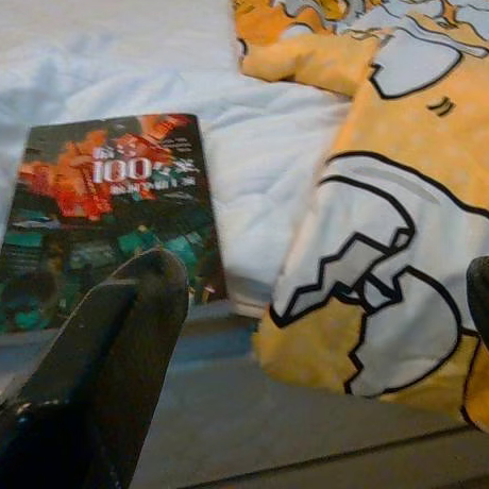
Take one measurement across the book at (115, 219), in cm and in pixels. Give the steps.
True size ≈ 14.0 cm
Edges: (7, 230), (212, 211)
Size in the image = sqrt((212 - 7)^2 + (230 - 211)^2) = 206 px
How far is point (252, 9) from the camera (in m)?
0.65
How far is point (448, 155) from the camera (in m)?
0.35
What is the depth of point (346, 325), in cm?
31.5
